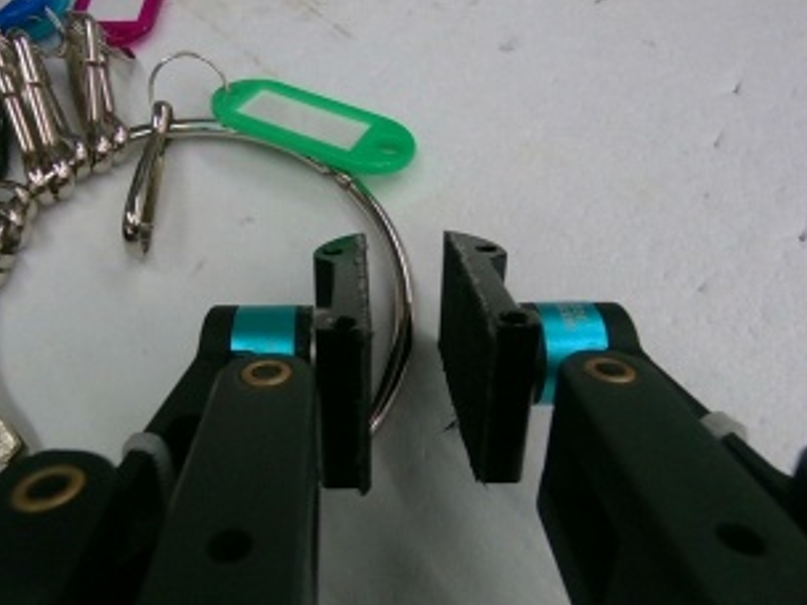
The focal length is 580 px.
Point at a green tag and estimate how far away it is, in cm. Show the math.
Location: (359, 141)
Edge pixels: (217, 94), (411, 159)
Size in pixels = √((411 - 217)² + (159 - 94)²) = 205 px
Actual size ≈ 4.7 cm
Distance = focal length · actual size / size in pixels = 580 · 4.7 / 205 = 13.3 cm
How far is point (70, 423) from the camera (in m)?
0.104
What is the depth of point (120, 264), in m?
0.118
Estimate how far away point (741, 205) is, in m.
0.124
